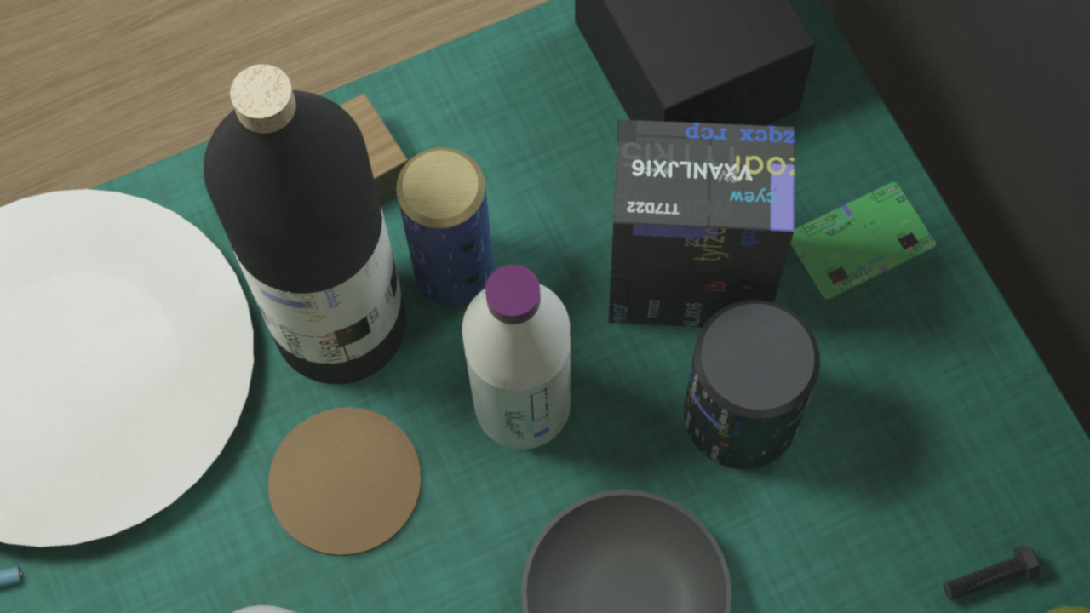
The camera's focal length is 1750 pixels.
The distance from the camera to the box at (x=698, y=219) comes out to 999 mm.
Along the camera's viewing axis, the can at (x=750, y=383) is 1012 mm out.
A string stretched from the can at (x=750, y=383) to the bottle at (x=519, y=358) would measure 138 mm.
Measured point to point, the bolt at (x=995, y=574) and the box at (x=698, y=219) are 291 mm apart.
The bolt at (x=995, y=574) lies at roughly 1065 mm from the camera.
